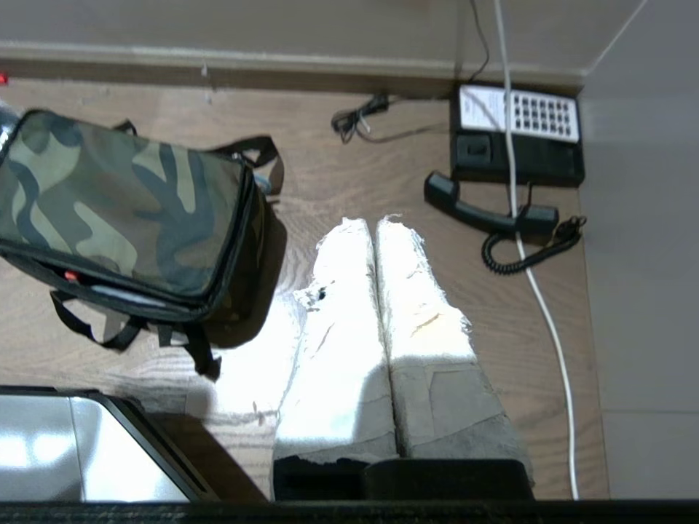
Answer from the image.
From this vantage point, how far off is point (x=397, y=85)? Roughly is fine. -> I'd estimate 80 centimeters.
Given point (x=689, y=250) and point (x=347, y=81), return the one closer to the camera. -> Point (x=689, y=250), it seems.
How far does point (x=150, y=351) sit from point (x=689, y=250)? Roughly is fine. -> The distance is about 71 centimeters.
